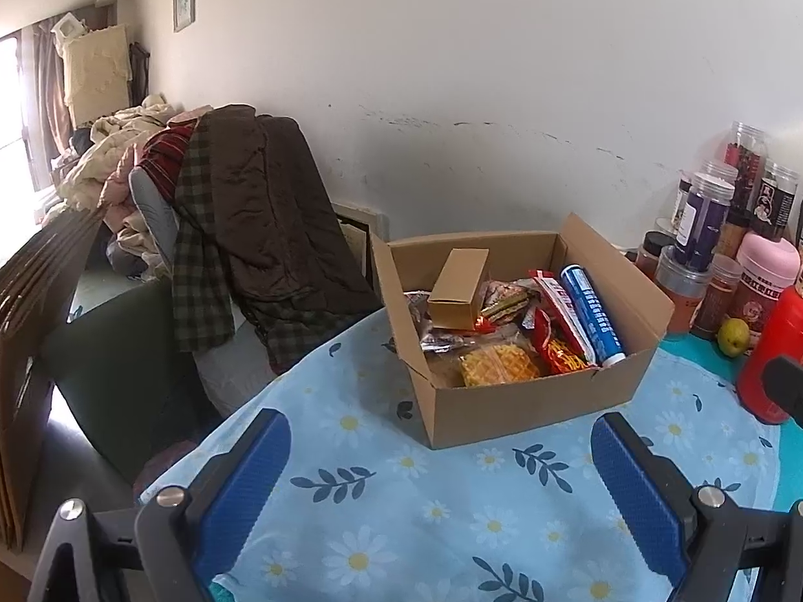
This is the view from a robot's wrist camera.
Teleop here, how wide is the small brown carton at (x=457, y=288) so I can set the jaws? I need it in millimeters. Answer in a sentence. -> In reality, the small brown carton at (x=457, y=288) is 47 mm wide.
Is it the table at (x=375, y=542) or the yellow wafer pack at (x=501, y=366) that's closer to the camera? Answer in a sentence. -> Comparing how far the table at (x=375, y=542) and the yellow wafer pack at (x=501, y=366) are from the camera, the nearer is the table.
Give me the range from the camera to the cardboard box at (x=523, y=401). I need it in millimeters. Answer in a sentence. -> Looking through the camera, the cardboard box at (x=523, y=401) is about 328 mm away.
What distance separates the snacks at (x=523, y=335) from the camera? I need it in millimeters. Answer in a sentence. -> The camera is separated from the snacks at (x=523, y=335) by 454 mm.
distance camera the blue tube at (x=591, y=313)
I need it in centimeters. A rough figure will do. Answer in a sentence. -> Looking through the camera, the blue tube at (x=591, y=313) is about 43 cm away.
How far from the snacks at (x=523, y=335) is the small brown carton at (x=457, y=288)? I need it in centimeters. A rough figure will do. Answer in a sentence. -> Between the small brown carton at (x=457, y=288) and the snacks at (x=523, y=335), the distance is 11 cm.
